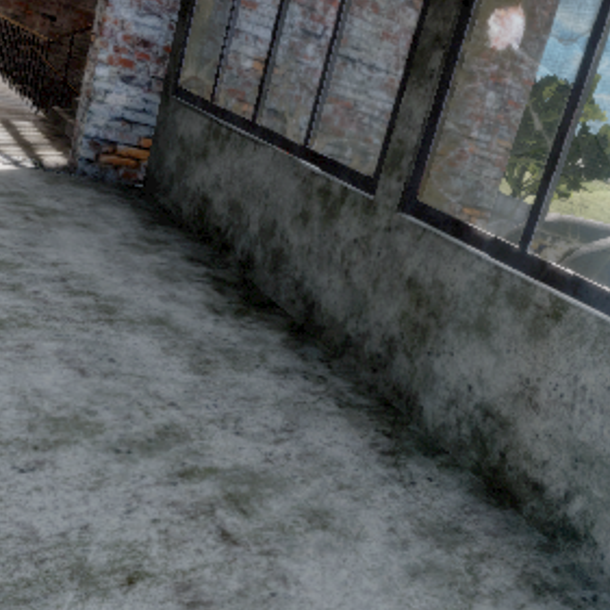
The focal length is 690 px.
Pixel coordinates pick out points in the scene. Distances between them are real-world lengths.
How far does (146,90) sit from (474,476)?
4435 millimetres

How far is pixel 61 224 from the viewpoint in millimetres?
4549

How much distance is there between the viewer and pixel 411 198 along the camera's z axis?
124 inches

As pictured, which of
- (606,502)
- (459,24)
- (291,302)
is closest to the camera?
(606,502)

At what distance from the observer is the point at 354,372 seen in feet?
11.2

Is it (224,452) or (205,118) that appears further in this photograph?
(205,118)

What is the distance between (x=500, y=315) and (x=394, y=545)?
3.17 ft

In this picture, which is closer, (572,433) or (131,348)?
(572,433)

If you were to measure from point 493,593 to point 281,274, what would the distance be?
7.90 ft

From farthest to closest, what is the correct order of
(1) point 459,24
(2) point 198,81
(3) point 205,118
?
(2) point 198,81 > (3) point 205,118 > (1) point 459,24

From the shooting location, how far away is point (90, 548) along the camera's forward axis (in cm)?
191

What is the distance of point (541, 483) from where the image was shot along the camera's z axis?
7.89ft

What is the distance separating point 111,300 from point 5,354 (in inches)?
31.6

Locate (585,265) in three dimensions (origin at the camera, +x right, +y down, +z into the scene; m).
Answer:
(2.69, -0.37, 6.27)

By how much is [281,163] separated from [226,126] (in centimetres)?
85

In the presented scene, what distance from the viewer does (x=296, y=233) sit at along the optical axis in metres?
3.98

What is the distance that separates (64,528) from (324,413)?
3.89ft

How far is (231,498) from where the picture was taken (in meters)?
2.23

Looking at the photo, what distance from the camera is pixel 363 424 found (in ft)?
9.51

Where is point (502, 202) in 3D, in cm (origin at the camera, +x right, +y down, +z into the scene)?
(864, -443, 2898)

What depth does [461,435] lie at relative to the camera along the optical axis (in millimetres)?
2767

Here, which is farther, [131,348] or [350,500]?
[131,348]

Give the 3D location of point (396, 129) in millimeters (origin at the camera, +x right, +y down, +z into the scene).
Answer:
(446, -836, 3249)
